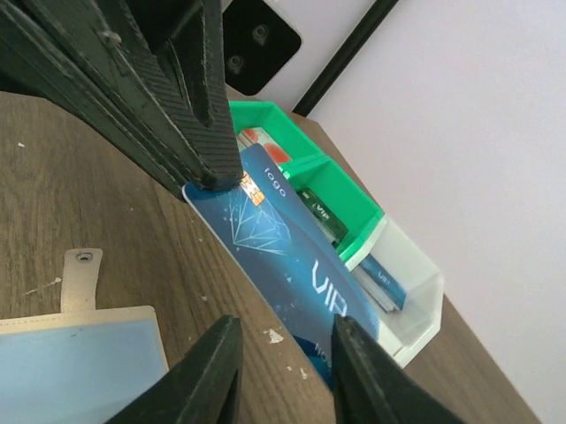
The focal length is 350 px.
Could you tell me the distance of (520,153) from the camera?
22.43 inches

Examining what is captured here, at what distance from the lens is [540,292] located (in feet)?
1.785

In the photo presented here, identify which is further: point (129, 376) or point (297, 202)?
point (129, 376)

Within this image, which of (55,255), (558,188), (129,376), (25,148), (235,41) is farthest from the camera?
(558,188)

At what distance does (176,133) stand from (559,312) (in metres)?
0.660

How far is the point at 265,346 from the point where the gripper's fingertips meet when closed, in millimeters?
239

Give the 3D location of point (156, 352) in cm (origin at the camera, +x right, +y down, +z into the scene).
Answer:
(-9.1, 10.3, 25.0)

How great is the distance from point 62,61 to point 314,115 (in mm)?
860

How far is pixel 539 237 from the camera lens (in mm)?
548

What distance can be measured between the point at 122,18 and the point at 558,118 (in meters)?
0.665

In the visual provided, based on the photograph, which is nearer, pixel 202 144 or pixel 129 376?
pixel 202 144

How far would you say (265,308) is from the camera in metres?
0.347

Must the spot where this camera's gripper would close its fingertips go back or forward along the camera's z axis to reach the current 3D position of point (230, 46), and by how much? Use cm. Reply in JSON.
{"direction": "forward", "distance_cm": 6.4}

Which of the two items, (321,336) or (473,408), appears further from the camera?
(473,408)

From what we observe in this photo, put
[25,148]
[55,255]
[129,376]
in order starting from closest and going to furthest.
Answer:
1. [129,376]
2. [55,255]
3. [25,148]

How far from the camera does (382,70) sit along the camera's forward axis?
76.2 centimetres

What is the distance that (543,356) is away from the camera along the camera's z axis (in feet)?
1.770

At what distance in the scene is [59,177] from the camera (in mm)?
304

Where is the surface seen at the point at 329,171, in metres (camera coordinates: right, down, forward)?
(0.071, -0.059, 0.512)

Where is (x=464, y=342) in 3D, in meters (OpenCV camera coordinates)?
(0.302, 0.215, 0.562)

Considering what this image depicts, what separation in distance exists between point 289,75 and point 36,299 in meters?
0.725

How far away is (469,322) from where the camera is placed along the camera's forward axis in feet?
2.023

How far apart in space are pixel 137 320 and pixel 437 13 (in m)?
0.762

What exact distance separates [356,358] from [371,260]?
451mm

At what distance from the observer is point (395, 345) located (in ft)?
1.197

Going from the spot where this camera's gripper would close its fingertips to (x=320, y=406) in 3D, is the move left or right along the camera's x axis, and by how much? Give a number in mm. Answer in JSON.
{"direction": "right", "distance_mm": 34}

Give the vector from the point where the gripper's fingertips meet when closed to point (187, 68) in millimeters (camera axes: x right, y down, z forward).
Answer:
(-30, -78, 10)
